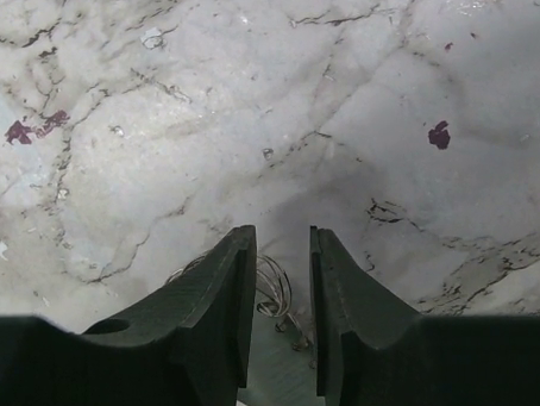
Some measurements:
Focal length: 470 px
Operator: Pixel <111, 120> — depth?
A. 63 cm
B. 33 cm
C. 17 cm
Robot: C. 17 cm
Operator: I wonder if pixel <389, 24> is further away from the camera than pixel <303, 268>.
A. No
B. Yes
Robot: A. No
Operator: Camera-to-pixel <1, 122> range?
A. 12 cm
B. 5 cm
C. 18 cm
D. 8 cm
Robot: C. 18 cm
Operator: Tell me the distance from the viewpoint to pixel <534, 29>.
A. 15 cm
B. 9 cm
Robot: A. 15 cm
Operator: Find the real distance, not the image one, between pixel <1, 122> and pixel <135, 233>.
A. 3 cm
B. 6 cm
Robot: B. 6 cm
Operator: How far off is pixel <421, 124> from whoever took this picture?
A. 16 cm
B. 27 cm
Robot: A. 16 cm
